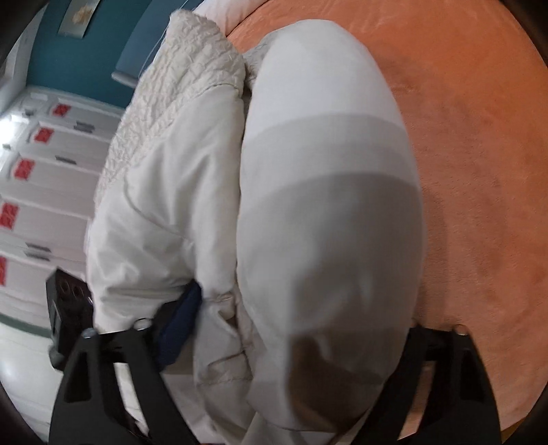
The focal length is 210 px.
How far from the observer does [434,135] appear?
82 millimetres

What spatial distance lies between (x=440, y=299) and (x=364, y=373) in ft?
0.176

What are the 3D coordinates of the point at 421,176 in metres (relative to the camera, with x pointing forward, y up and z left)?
(0.087, 0.024, -0.076)

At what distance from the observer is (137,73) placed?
1.152 metres

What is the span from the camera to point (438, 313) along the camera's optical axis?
0.225 ft

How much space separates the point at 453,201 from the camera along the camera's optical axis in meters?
0.073

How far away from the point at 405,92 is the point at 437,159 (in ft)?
0.169

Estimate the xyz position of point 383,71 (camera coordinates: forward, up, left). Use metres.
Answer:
(0.108, 0.110, -0.079)

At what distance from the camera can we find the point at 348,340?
0.051 m

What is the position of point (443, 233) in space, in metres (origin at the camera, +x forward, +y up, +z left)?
(0.075, -0.005, -0.080)

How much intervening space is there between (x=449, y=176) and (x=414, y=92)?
2.36 inches

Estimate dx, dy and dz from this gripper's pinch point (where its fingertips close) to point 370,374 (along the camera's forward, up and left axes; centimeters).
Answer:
(-8.1, -1.1, -2.9)

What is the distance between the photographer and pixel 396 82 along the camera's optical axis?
0.100 metres

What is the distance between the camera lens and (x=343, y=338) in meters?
0.051

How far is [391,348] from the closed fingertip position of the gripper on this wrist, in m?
0.087

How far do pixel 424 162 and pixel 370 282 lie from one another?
0.259ft

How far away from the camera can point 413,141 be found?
0.091 meters

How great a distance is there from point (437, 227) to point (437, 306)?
1.47 inches

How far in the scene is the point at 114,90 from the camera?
1232 mm

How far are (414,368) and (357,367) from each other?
0.072 feet
